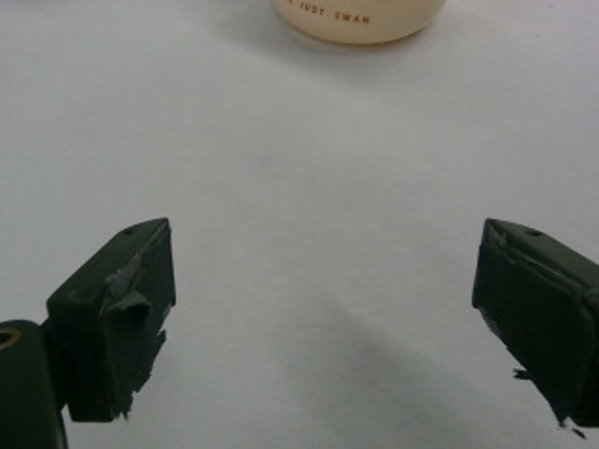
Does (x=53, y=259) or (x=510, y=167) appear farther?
(x=510, y=167)

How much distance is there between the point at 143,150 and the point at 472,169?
0.477 ft

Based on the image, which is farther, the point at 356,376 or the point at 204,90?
the point at 204,90

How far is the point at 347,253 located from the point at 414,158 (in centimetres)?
5.9

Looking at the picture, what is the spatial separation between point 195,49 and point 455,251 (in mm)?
173

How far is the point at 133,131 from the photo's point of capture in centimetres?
18.7

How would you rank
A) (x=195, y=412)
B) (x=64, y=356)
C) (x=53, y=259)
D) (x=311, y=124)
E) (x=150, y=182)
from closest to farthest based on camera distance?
1. (x=64, y=356)
2. (x=195, y=412)
3. (x=53, y=259)
4. (x=150, y=182)
5. (x=311, y=124)

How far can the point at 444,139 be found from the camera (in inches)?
7.39

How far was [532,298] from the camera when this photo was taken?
78 millimetres

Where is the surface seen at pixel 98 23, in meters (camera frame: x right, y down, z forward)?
(-0.121, -0.121, 0.239)

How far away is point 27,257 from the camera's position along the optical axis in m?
0.149

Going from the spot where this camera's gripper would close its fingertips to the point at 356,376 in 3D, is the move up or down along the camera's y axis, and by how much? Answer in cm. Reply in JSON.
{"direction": "down", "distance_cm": 4.2}

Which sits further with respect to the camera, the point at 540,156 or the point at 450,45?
the point at 450,45

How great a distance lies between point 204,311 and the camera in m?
0.139

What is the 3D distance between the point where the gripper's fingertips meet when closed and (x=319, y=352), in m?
0.040

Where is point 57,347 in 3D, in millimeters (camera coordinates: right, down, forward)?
(-39, 20, 64)

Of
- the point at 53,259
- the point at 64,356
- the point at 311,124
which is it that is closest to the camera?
the point at 64,356

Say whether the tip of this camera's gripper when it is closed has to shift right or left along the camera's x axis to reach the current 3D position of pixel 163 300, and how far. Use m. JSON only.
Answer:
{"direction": "left", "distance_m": 0.035}

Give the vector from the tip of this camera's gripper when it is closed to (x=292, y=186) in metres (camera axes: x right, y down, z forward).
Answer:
(-0.008, -0.022, 0.058)

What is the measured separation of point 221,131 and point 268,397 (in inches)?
4.65

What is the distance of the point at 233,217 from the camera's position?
16.1 centimetres

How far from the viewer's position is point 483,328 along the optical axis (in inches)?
5.45

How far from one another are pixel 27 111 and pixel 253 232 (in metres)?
0.135

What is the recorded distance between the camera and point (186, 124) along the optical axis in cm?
19.1

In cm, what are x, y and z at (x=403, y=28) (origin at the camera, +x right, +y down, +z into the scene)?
(5.5, -10.3, 21.5)

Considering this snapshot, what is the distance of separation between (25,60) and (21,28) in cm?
3.5

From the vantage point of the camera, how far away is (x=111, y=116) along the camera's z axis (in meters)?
0.193
